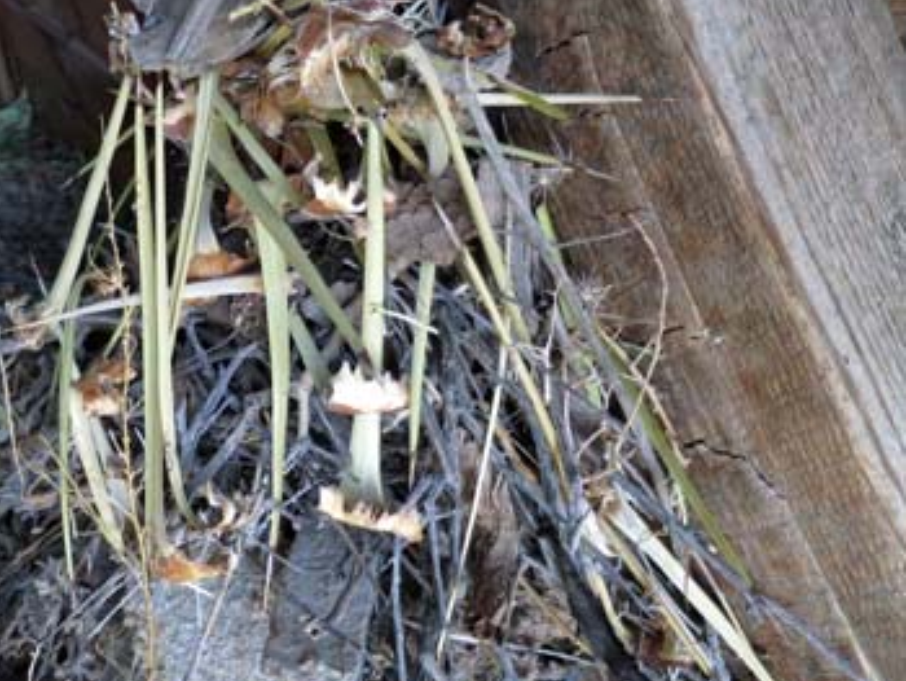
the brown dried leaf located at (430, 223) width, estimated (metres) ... 0.06
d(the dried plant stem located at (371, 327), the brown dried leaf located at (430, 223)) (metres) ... 0.09
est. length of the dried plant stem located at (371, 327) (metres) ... 0.28
